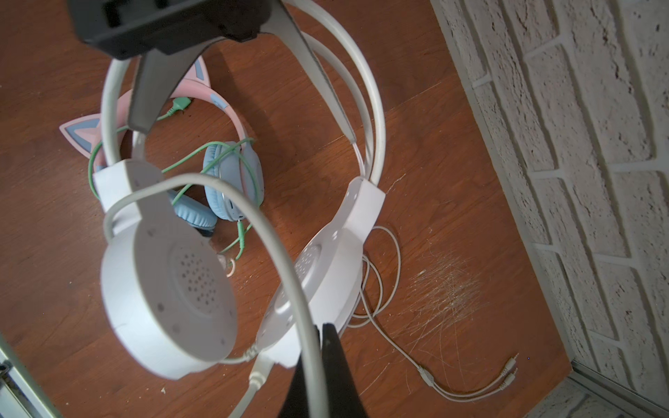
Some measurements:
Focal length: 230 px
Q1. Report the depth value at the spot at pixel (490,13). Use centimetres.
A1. Approximately 34.5 centimetres

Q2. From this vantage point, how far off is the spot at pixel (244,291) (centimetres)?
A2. Approximately 33.0 centimetres

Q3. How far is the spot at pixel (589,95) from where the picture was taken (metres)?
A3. Approximately 0.297 metres

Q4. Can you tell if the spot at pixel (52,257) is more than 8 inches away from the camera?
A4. Yes

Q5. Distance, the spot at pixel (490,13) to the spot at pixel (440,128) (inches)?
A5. Approximately 6.4 inches

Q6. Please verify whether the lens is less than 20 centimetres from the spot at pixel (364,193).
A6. Yes

